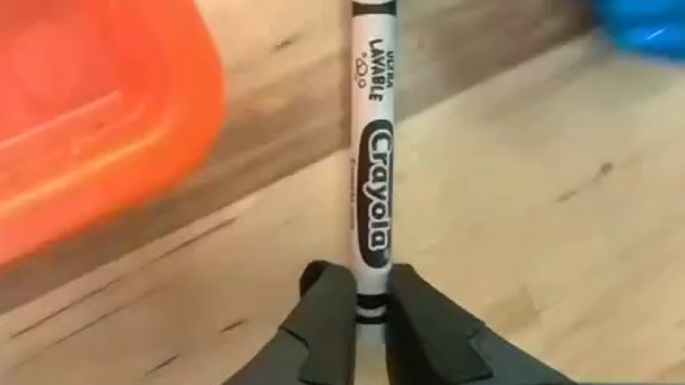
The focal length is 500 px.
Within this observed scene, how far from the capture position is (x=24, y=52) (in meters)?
0.083

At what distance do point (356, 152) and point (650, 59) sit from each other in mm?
67

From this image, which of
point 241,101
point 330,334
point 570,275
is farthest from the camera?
point 570,275

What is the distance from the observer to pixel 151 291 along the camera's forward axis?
9.6cm

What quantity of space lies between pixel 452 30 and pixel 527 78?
0.74 inches

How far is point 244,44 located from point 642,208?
94 millimetres

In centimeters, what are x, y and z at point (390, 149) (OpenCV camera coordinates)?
(0.9, -0.8, 9.6)

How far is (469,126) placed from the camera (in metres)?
0.103

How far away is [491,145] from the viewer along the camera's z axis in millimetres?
105

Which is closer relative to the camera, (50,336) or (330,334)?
(330,334)

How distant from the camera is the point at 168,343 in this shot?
0.098m

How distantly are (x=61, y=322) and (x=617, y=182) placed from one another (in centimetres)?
11.9

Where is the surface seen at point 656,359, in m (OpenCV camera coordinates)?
(0.077, 0.041, 0.124)

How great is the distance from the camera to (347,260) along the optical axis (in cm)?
10.2

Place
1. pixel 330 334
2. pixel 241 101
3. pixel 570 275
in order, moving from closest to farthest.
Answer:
pixel 330 334 → pixel 241 101 → pixel 570 275

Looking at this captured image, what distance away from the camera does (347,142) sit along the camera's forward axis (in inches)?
3.85

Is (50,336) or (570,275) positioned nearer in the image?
(50,336)

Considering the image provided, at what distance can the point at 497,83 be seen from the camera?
103mm

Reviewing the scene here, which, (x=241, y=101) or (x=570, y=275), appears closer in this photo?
(x=241, y=101)

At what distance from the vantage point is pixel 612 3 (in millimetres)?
97

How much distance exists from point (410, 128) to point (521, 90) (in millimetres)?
25

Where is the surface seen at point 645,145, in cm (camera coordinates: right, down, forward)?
(6.6, -1.0, 11.3)

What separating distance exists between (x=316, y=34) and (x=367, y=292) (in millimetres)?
50
